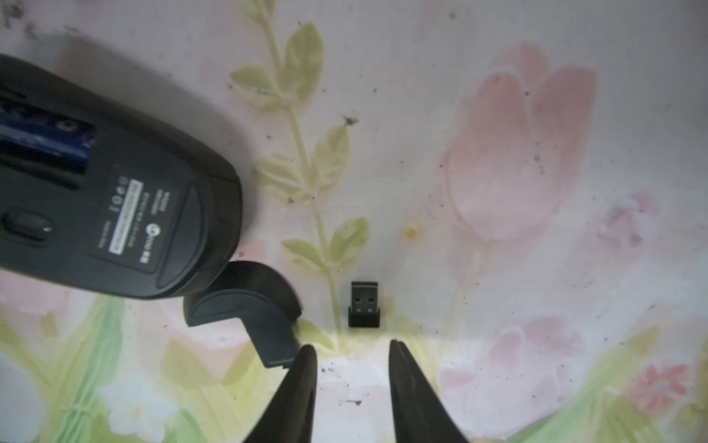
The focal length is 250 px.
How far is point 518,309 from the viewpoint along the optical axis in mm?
114

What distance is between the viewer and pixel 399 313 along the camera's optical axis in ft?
0.38

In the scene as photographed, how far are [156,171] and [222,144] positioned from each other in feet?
0.09

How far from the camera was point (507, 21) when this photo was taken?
0.278 feet

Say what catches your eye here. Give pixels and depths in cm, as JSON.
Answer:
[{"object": "wireless mouse receiver", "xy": [363, 304], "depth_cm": 11.1}, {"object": "black mouse", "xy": [114, 215], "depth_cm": 7.9}]

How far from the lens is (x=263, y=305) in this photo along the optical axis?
11.0cm

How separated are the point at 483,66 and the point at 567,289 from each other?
97 millimetres

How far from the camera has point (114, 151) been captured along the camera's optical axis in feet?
0.25

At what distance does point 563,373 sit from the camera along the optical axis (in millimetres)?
123

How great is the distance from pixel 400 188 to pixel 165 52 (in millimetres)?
99

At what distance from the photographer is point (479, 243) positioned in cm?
10.6

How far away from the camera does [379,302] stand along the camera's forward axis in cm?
11.5

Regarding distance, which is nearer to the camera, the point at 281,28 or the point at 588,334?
the point at 281,28

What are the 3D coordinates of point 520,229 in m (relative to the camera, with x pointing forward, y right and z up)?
(0.104, 0.072, -0.005)

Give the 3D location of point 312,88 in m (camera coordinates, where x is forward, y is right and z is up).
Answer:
(0.092, -0.014, 0.044)

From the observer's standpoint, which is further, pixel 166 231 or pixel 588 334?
pixel 588 334

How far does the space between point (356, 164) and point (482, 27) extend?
0.06 meters
